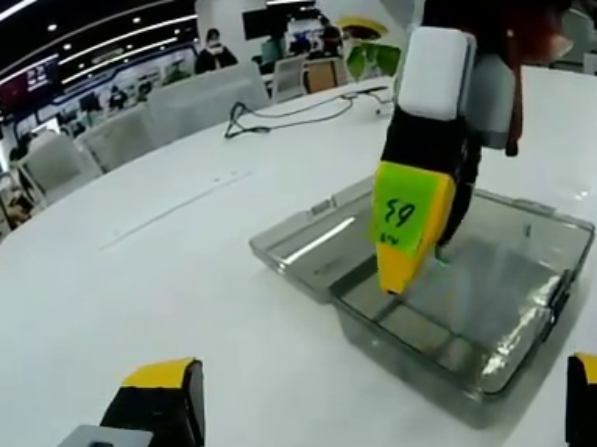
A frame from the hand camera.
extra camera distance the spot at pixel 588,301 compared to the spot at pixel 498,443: 45 mm.
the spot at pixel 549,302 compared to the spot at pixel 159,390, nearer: The spot at pixel 159,390.
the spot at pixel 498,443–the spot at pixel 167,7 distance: 6221 mm.
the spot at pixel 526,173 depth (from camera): 338 mm.
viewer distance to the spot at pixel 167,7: 4424 mm.
